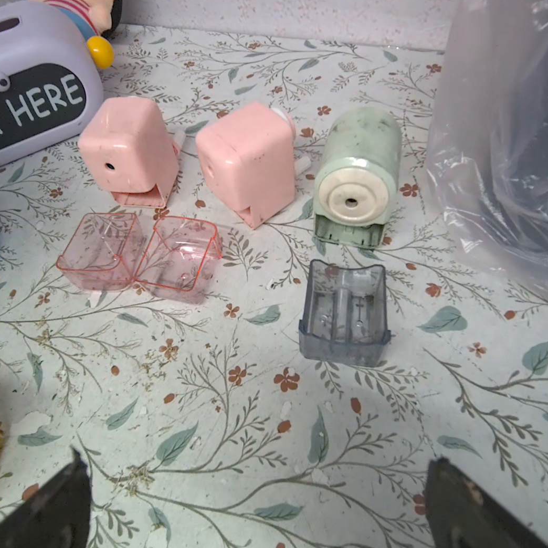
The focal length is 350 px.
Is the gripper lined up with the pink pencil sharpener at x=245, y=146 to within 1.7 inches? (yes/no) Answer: No.
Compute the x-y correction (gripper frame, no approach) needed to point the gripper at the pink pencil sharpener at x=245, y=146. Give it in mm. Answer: Go 13 millimetres left and 58 millimetres up.
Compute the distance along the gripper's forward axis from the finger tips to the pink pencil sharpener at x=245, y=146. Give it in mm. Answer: About 213 millimetres along the axis.
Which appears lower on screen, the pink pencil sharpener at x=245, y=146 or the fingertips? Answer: The fingertips are lower in the photo.
